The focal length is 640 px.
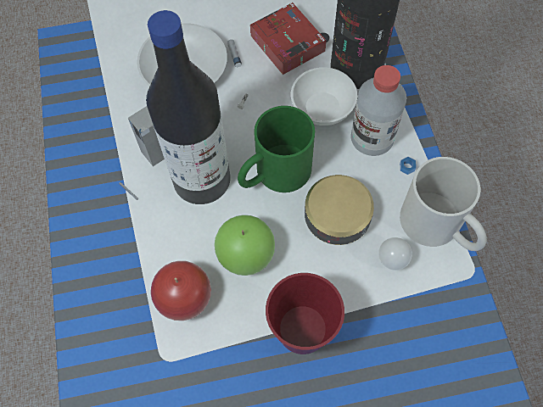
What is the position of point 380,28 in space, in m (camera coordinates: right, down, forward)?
(0.135, -0.217, 0.798)

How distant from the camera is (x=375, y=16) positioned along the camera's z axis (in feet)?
2.544

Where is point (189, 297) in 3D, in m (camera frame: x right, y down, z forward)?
(-0.091, 0.105, 0.721)

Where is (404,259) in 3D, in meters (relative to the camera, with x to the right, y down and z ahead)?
(0.157, 0.066, 0.762)

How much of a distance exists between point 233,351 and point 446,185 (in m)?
0.331

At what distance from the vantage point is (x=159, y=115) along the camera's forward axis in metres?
0.665

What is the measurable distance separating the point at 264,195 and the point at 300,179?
54 mm

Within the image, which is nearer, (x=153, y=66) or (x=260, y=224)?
(x=260, y=224)

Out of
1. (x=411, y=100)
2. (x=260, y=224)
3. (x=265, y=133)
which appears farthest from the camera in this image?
(x=411, y=100)

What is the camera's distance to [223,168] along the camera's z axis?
79.0 cm

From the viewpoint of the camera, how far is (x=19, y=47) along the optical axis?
1.726 metres

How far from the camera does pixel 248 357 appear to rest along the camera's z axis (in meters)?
0.750

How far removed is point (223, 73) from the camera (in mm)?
923

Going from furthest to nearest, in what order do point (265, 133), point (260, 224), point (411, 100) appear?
1. point (411, 100)
2. point (265, 133)
3. point (260, 224)

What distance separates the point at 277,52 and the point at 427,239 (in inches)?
13.23

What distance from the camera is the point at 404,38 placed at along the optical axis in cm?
171.9

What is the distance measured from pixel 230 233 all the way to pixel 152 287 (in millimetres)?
108

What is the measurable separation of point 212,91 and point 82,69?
1.120ft

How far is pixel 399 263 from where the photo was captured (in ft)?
2.503

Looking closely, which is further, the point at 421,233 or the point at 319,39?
the point at 319,39

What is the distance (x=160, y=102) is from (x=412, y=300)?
0.378m

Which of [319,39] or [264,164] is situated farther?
[319,39]

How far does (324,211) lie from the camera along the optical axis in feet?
2.589
